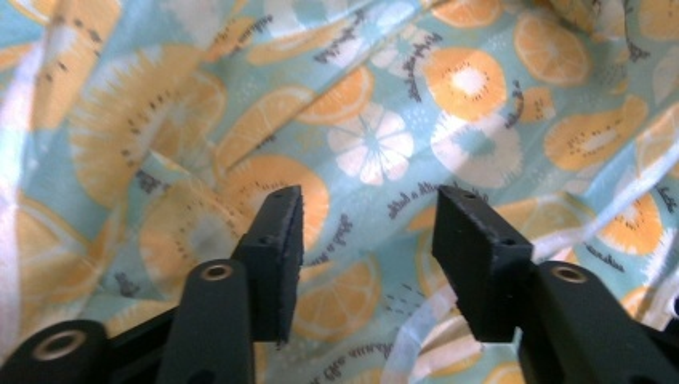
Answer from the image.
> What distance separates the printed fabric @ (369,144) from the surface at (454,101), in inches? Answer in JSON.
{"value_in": 2}
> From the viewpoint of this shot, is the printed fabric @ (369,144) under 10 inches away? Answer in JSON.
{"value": true}
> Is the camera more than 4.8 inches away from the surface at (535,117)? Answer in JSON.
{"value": true}
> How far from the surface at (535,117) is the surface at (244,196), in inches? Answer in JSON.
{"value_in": 6}
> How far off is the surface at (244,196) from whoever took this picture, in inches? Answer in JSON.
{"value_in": 6}
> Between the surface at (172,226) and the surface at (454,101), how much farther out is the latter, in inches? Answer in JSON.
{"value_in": 2}
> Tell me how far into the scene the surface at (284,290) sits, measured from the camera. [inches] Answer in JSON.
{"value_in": 3}
